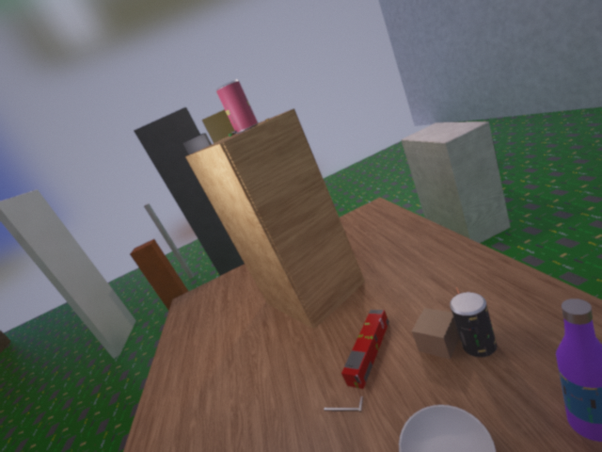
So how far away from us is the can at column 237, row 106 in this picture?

0.840 m from the camera.

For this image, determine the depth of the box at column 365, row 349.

The camera is 0.760 m from the box at column 365, row 349.

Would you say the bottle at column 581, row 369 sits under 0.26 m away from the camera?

no

